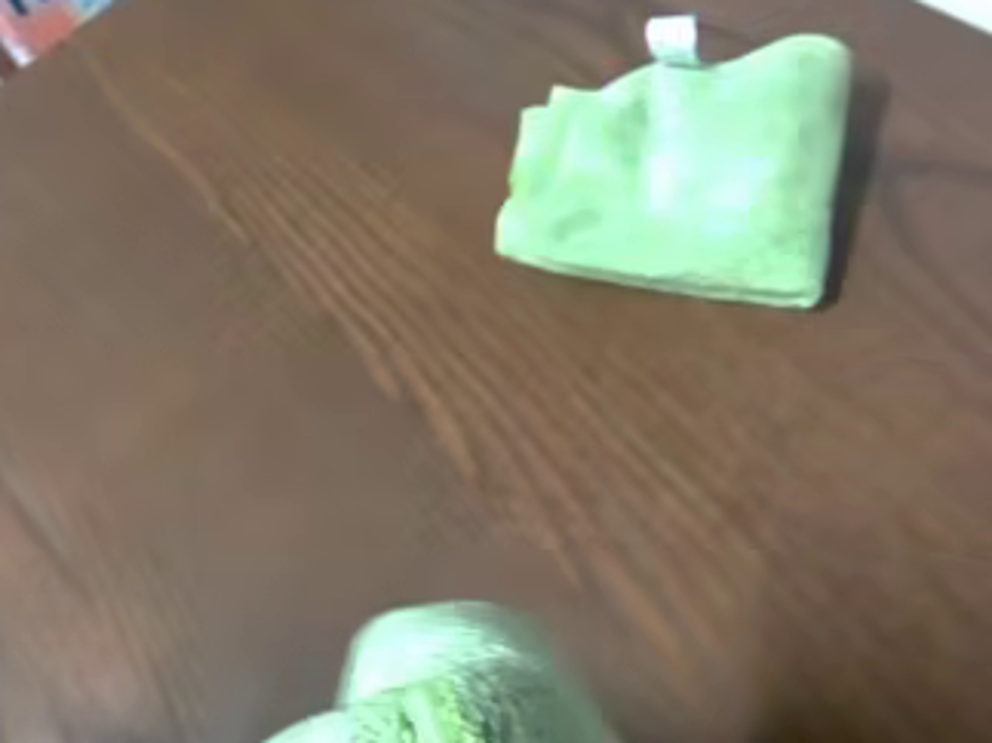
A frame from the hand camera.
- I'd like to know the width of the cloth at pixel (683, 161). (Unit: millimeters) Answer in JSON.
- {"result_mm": 150}
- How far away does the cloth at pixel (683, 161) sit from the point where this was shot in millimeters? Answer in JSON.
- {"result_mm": 467}
